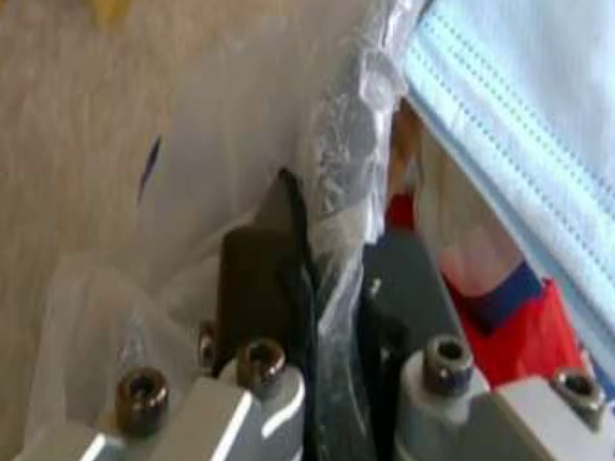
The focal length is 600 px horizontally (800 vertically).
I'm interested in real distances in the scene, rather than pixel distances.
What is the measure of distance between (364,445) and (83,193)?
43.7cm

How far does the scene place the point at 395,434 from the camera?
0.327 feet

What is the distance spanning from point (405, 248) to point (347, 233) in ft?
0.046

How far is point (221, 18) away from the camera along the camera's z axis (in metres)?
0.638

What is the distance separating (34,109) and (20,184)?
55 mm

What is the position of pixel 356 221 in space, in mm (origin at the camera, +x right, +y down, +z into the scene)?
(9, -1, 113)

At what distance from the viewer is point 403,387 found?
0.313 ft

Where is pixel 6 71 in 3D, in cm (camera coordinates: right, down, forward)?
(-25.2, -10.0, 47.6)

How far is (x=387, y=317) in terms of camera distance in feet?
0.345

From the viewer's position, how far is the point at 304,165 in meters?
0.123

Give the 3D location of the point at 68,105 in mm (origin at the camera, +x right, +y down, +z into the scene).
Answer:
(-208, -82, 501)

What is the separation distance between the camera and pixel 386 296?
0.109m

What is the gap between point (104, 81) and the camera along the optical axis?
1.738ft

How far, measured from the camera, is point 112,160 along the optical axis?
515mm

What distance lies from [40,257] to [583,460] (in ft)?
1.473

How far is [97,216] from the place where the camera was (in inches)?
19.40
